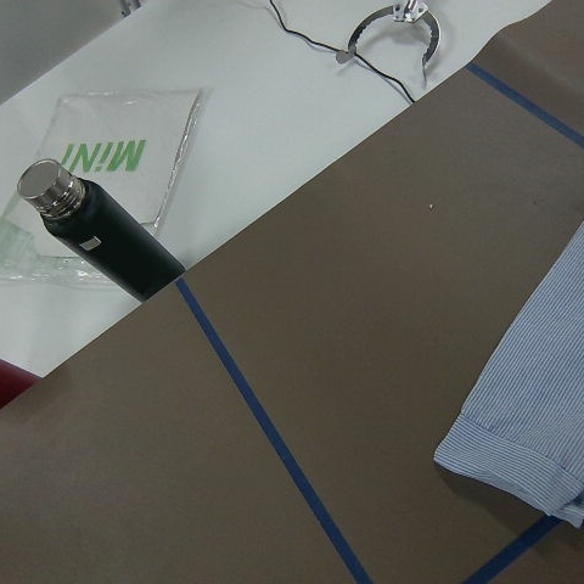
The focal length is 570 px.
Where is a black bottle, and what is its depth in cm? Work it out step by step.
Position in the image: (82, 215)
Edges: (75, 251), (119, 205)
Size in the image = √((119 - 75)² + (251 - 205)²) = 64 px
Physical size ≈ 6.6 cm
Distance = focal length · physical size / size in the image = 570 · 6.6 / 64 = 58.8 cm
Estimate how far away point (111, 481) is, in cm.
52.1
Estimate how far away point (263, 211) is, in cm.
75.9
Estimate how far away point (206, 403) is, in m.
0.531
